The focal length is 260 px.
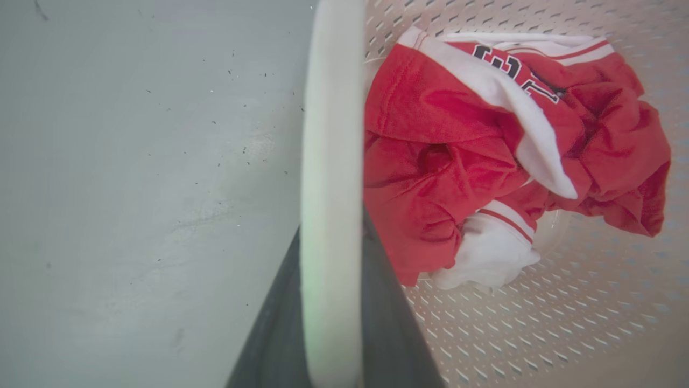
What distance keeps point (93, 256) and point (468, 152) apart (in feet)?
1.031

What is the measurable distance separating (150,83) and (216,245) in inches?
5.69

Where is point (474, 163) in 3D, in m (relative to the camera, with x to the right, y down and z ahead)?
(0.084, -0.015, 0.169)

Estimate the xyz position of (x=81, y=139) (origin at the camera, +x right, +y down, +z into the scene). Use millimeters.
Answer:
(-216, -38, 207)

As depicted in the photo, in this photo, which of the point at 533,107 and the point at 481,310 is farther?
the point at 481,310

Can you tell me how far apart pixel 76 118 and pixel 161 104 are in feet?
0.228

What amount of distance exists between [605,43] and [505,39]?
0.234 feet

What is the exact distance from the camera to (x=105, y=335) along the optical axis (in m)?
0.231

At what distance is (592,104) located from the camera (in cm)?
17.1

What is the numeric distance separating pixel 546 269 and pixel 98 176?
416mm

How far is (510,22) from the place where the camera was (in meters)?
0.182

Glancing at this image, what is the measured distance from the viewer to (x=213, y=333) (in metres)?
0.248

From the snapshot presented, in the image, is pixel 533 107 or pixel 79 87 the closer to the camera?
pixel 533 107

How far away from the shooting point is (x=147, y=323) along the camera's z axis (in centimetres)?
23.6

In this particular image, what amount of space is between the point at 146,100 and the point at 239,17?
102 mm

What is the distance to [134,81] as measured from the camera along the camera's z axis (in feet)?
0.673

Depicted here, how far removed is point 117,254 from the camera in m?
0.224

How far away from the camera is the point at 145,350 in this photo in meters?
0.240

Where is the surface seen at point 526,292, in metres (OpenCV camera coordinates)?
(0.168, 0.098, 0.239)

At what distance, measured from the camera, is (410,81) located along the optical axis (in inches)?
6.69
